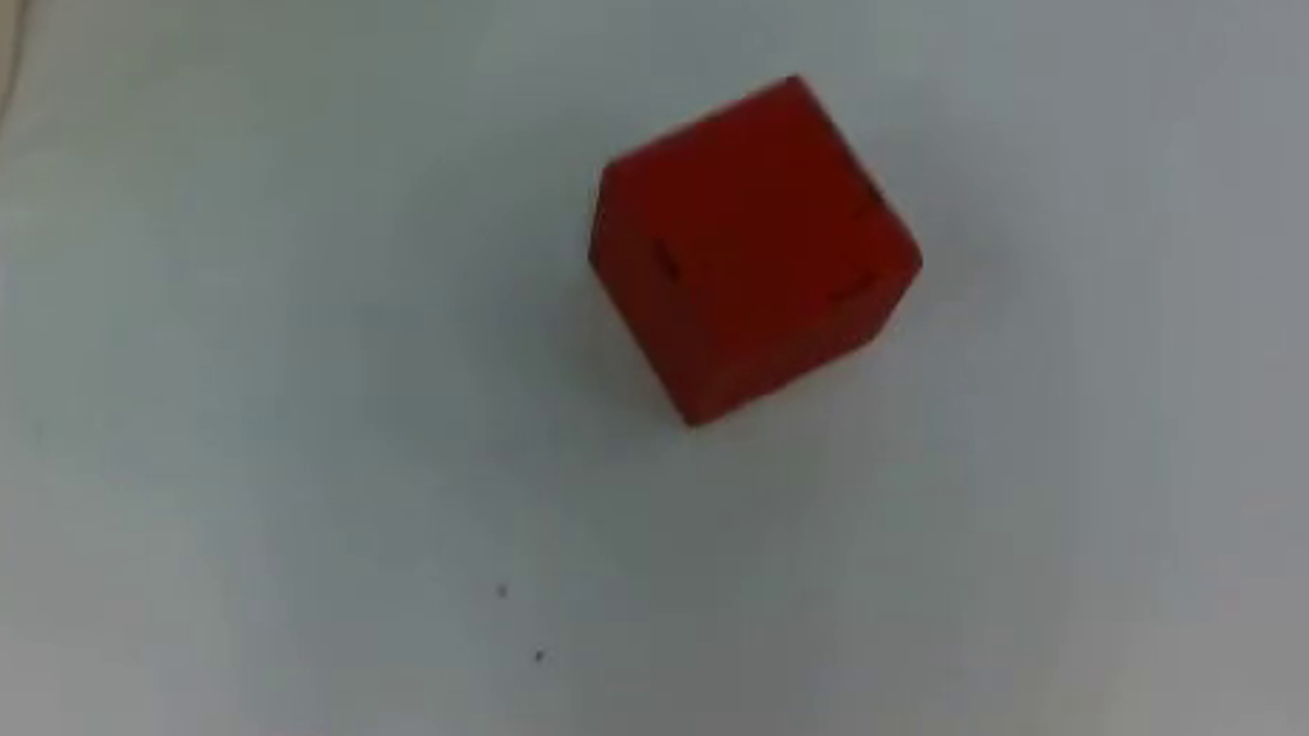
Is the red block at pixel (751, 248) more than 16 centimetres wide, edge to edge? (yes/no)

no

